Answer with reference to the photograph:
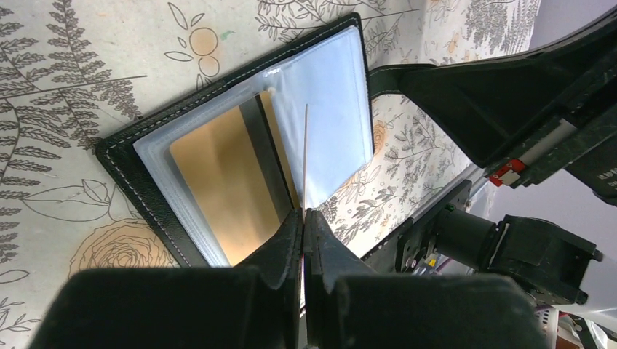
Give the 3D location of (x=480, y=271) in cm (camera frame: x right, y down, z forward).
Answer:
(19.5, 10.7, 35.4)

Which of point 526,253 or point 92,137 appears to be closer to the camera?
point 92,137

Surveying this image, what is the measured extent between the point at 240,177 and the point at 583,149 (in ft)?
0.557

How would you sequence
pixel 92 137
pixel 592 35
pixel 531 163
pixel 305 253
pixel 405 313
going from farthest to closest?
pixel 531 163 > pixel 592 35 > pixel 92 137 > pixel 305 253 > pixel 405 313

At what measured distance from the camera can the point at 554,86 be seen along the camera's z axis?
164 mm

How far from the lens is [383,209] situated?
298 millimetres

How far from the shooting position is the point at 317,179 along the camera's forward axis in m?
0.198

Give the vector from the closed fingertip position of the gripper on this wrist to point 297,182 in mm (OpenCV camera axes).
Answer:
(-5, -16, 33)

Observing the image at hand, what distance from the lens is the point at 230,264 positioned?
166 mm

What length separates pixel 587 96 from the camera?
152mm

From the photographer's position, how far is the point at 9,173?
9.8 cm

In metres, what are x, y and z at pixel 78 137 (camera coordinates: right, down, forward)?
(-0.081, -0.014, 0.108)

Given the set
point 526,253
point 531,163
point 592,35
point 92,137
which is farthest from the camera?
point 526,253

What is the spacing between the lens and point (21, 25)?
90 mm

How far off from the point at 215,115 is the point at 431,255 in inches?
14.16

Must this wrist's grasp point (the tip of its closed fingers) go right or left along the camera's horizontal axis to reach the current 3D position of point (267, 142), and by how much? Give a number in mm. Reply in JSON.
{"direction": "left", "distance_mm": 19}

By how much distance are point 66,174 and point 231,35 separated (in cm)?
8.5

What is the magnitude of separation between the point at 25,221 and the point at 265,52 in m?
0.117

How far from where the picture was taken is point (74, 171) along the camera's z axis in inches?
4.34

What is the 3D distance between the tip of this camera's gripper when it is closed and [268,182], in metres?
0.031

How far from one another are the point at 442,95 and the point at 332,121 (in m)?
0.076

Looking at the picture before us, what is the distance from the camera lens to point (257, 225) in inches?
6.75

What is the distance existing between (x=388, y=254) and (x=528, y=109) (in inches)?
8.09

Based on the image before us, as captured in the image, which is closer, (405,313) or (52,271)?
(405,313)

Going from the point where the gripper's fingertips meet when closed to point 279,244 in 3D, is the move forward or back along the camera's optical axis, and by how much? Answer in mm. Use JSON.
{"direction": "back", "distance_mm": 53}

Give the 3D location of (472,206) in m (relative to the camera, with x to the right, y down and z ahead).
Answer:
(0.282, 0.049, 0.539)

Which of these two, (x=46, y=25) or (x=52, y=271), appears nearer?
(x=46, y=25)
